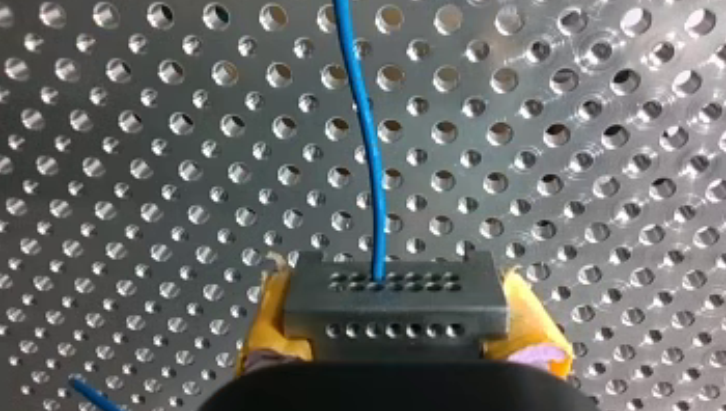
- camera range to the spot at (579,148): 225 mm
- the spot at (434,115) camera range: 226 mm
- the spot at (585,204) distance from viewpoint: 236 mm
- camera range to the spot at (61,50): 234 mm
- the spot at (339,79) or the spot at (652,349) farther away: The spot at (652,349)
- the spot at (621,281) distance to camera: 250 mm
